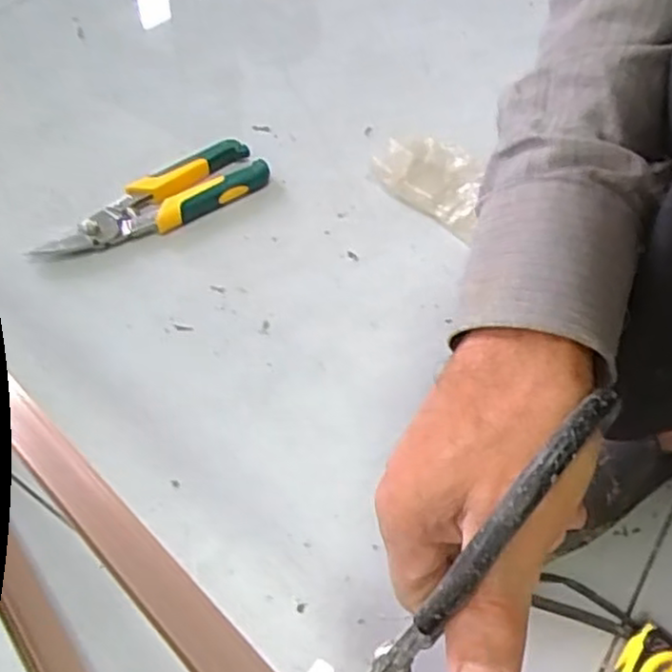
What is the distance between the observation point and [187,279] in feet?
1.861

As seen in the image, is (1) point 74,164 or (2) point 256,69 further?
(2) point 256,69

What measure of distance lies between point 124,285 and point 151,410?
11.8 centimetres

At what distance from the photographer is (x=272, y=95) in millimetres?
716

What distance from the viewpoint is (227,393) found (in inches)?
20.08

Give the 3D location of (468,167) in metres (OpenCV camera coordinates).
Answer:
(0.117, -0.149, 0.629)

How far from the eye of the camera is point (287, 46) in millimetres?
771

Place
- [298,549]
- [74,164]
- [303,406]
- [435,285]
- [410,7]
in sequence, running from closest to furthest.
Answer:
[298,549], [303,406], [435,285], [74,164], [410,7]

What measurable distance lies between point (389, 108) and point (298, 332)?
289 mm

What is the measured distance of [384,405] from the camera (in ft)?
1.689

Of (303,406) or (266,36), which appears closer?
(303,406)

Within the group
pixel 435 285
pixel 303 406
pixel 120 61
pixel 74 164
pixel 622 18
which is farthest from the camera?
pixel 120 61

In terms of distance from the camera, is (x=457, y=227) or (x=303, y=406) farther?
(x=457, y=227)

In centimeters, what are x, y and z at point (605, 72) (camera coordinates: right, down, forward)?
(9.7, -9.5, 25.6)

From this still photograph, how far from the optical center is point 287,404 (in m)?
0.508

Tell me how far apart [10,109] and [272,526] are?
0.504 meters

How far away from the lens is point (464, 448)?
0.238 metres

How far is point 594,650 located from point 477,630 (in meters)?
0.243

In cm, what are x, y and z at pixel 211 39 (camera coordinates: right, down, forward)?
(-13.5, -32.3, 77.8)

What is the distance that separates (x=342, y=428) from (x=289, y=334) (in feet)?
0.289

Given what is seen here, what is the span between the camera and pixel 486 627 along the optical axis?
0.717 ft

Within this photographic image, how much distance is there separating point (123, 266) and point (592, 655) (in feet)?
1.398

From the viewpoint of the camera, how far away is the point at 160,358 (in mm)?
523
